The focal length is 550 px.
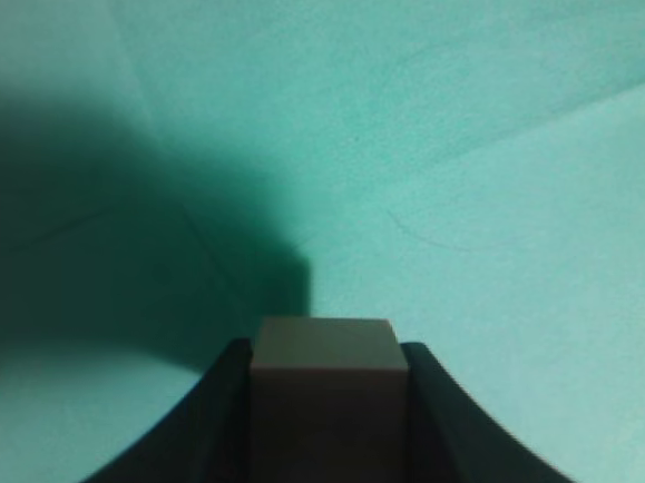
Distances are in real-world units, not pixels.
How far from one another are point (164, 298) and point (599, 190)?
0.423 ft

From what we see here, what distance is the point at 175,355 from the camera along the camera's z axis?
0.150m

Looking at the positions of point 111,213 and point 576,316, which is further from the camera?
point 576,316

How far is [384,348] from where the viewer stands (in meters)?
0.111

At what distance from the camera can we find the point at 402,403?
0.340 ft

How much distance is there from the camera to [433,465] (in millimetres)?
90

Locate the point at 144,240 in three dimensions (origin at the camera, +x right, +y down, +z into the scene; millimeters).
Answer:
(-46, 0, 143)

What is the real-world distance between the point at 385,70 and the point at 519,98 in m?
0.040

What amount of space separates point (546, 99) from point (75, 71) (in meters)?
0.126

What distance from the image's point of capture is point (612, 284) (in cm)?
16.8

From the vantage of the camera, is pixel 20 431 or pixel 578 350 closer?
pixel 20 431

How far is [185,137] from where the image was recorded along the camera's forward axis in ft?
0.461

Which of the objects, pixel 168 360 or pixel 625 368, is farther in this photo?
pixel 625 368

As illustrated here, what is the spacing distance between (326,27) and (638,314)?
0.129 metres

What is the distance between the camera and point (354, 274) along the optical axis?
0.506 feet

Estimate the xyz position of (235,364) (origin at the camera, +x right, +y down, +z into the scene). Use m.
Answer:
(-0.016, 0.023, 0.104)

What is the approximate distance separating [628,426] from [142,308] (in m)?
0.155

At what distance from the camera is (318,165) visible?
147 millimetres

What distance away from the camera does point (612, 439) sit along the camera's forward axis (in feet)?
0.584

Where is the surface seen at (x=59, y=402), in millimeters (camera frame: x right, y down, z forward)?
(-69, 42, 147)
